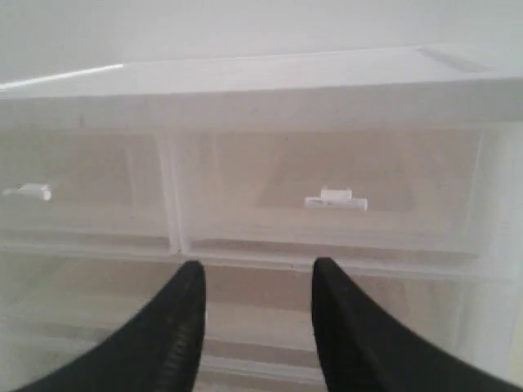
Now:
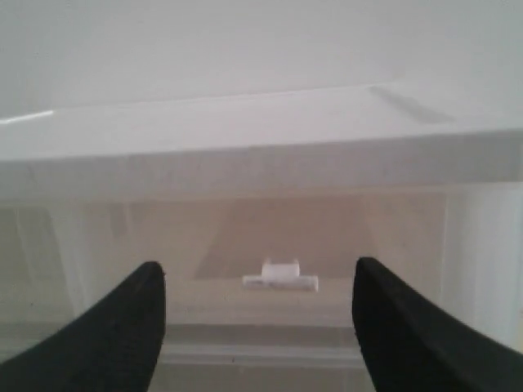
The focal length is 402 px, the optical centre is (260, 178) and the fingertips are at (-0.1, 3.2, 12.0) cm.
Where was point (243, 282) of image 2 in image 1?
[306, 202]
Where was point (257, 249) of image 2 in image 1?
[314, 178]
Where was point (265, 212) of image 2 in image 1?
[324, 147]
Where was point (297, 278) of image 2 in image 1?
[350, 200]
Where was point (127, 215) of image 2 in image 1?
[213, 145]
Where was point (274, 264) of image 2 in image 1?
[330, 190]
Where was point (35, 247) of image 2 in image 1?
[140, 170]
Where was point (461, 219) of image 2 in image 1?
[490, 153]
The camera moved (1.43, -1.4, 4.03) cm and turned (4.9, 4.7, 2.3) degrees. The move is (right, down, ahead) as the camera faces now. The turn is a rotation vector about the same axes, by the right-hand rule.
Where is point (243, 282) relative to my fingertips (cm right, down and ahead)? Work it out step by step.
In image 1: (306, 202)
Lens distortion: small
With the camera's turn undone = (306, 202) rotated by (-4.9, -4.7, -2.3) degrees = (275, 235)
Shift in y = 235 - 282 = -47 px
Pixels from centre = 235 - 178 = 57 px
Depth = (focal length * move down - pixels from centre * move ahead) / shift = (402 * (-1.4) - 57 * 4.03) / (-47) = (-562.8 - 229.71) / (-47) = -792.51 / (-47) = 16.9 cm
Right of the camera = (x - centre x) * depth / focal length = (243 - 260) * 16.9 / 402 = -0.7 cm
Down from the camera = (y - centre y) * depth / focal length = (282 - 178) * 16.9 / 402 = 4.4 cm
From the fingertips = (right, down, depth) - fingertips = (-0.7, 4.4, 16.9) - (-0.1, 3.2, 12.0) = (-0.6, 1.2, 4.9) cm
Between the fingers? no
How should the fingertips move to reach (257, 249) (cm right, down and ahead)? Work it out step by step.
In image 1: (314, 178)
Lens distortion: small
With the camera's turn undone = (314, 178) rotated by (-4.9, -4.7, -2.3) degrees = (281, 211)
Shift in y = 211 - 249 = -38 px
Pixels from centre = 211 - 178 = 33 px
Depth = (focal length * move down - pixels from centre * move ahead) / shift = (402 * (-1.4) - 33 * 4.03) / (-38) = (-562.8 - 132.99) / (-38) = -695.79 / (-38) = 18.3 cm
Right of the camera = (x - centre x) * depth / focal length = (257 - 260) * 18.3 / 402 = -0.1 cm
Down from the camera = (y - centre y) * depth / focal length = (249 - 178) * 18.3 / 402 = 3.2 cm
From the fingertips = (right, down, depth) - fingertips = (-0.1, 3.2, 18.3) - (-0.1, 3.2, 12.0) = (0.0, 0.0, 6.3) cm
Between the fingers? no
